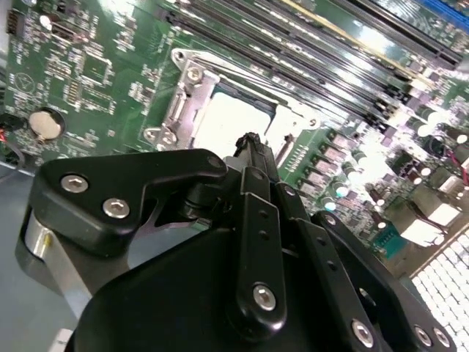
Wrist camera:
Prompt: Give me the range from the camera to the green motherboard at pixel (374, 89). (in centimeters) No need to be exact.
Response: Approx. 18 centimeters.

